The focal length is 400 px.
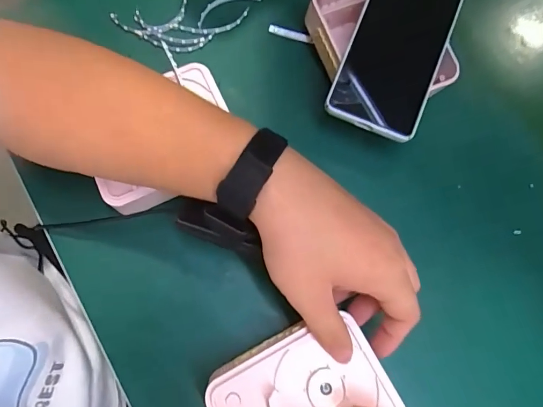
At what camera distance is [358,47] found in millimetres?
377

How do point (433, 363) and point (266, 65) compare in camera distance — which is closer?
point (266, 65)

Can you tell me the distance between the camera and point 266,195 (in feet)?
0.784

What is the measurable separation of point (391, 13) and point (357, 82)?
0.220 ft

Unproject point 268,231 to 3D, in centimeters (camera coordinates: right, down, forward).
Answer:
(-0.3, 1.7, 25.4)

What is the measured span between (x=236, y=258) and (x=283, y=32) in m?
0.234

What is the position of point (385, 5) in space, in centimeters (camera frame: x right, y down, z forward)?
(10.0, -17.7, 35.7)

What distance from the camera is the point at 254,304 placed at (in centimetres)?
34.6

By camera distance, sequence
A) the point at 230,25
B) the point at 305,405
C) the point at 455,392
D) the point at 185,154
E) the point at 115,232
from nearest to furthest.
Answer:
the point at 185,154 < the point at 305,405 < the point at 115,232 < the point at 230,25 < the point at 455,392

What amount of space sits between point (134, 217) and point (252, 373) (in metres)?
0.161

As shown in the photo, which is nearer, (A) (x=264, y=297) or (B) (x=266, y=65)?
(A) (x=264, y=297)

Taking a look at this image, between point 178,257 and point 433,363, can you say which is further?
point 433,363

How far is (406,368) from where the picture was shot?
0.499 meters

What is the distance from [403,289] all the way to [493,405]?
11.00 inches

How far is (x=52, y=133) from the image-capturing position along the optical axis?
26.6 centimetres

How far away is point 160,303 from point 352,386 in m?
0.170

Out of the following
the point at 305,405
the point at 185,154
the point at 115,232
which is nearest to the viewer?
the point at 185,154

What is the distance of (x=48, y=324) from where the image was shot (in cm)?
32.9

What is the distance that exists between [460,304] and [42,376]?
0.453m

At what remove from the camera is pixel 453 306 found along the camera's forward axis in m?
0.500

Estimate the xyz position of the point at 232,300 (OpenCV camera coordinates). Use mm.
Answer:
(-35, 84, 347)

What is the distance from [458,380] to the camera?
473 millimetres

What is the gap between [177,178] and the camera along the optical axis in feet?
0.885
